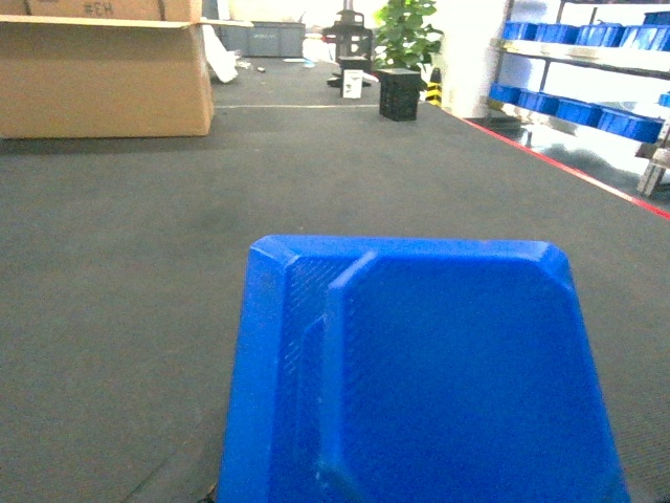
Of the pair the surface at (52, 456) and the surface at (144, 288), the one farther out is the surface at (144, 288).
The surface at (173, 149) and the surface at (150, 366) differ in depth, and the closer of them is the surface at (150, 366).
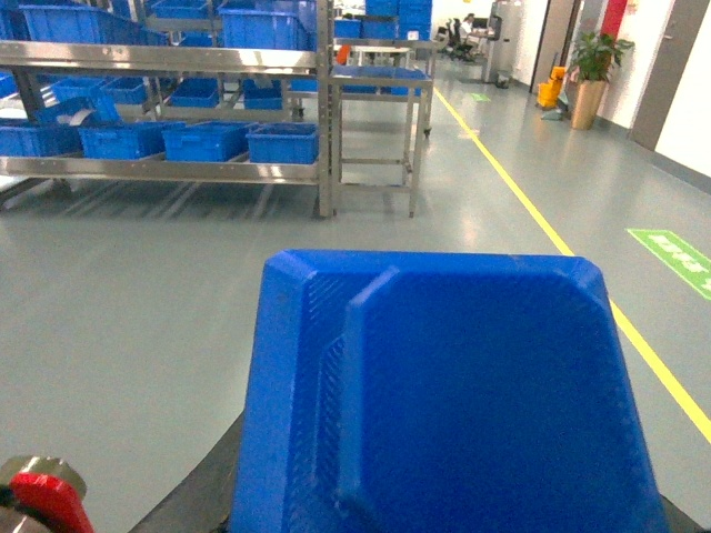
Of the pair the surface at (36, 162) and the surface at (326, 363), the one farther out is the surface at (36, 162).
The surface at (98, 143) and the surface at (258, 436) differ in depth, and the closer of them is the surface at (258, 436).
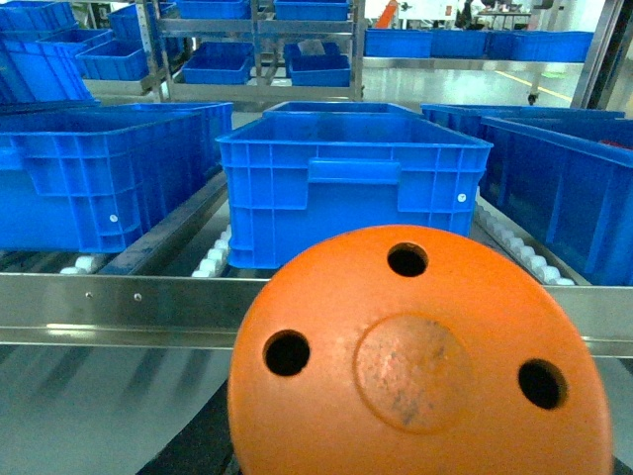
Of the pair the surface at (509, 128) and the surface at (587, 257), the one farther out is the surface at (509, 128).
The surface at (364, 352) and the surface at (327, 227) differ in depth, and the closer of them is the surface at (364, 352).
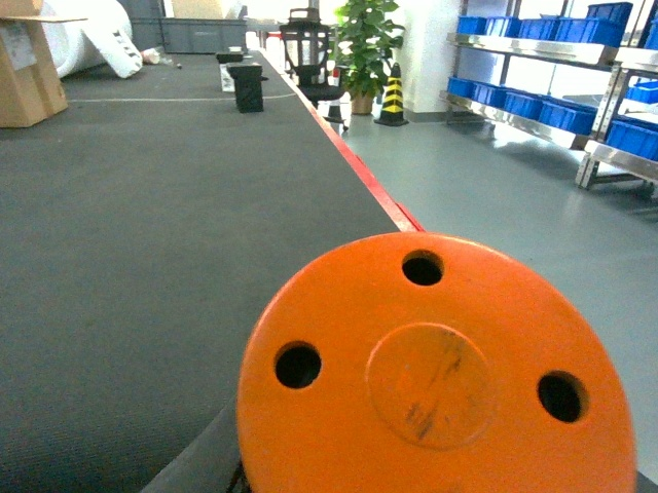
Of the pair the surface at (294, 127) and the surface at (21, 245), the one farther out is the surface at (294, 127).
The surface at (165, 393) and the surface at (218, 319) differ in depth, and the closer of them is the surface at (165, 393).
